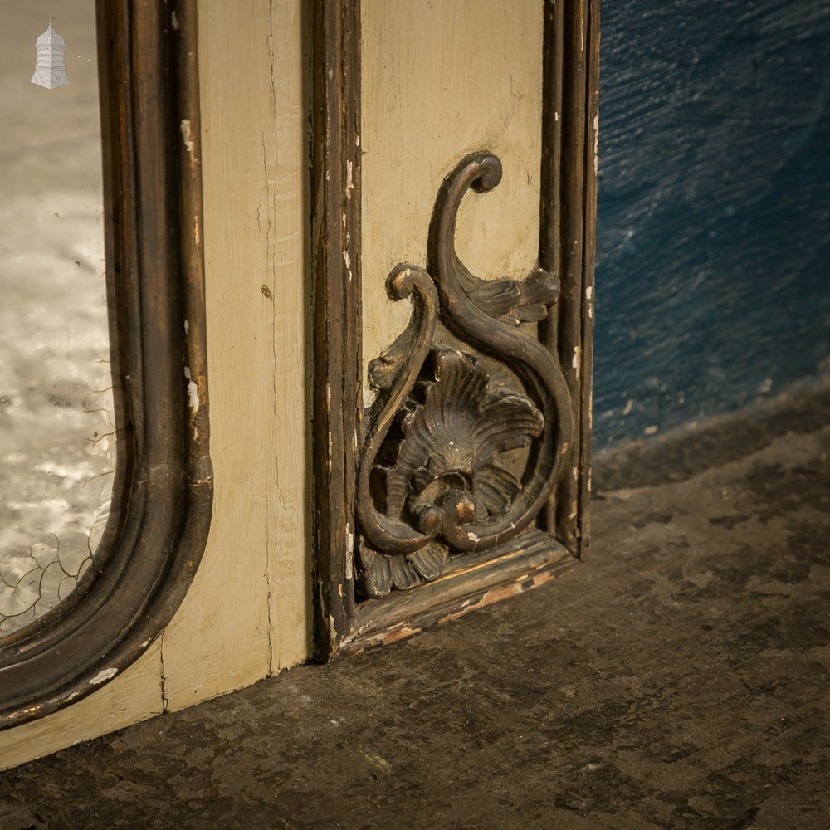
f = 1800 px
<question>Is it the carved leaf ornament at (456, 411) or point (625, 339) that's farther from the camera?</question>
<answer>Point (625, 339).</answer>
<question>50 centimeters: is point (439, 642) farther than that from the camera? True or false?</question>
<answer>True.</answer>
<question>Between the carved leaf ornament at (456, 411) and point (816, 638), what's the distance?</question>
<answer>21.2 centimeters.</answer>
